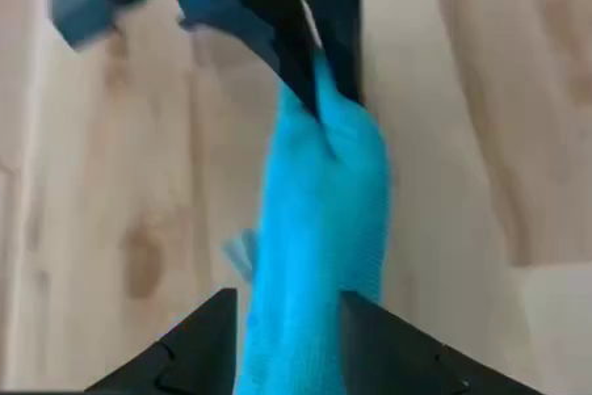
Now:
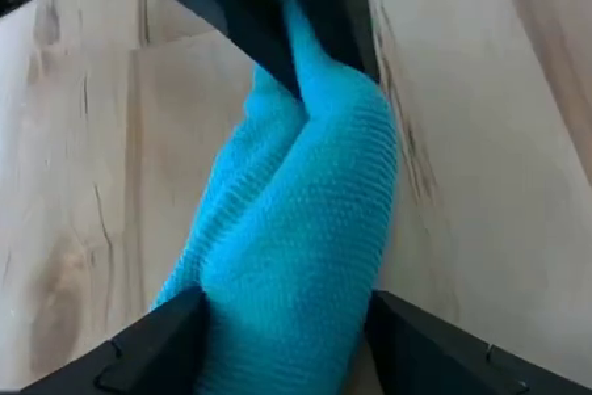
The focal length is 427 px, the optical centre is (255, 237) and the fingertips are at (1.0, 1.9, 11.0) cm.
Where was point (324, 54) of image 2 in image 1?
[337, 89]
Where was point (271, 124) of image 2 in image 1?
[302, 138]
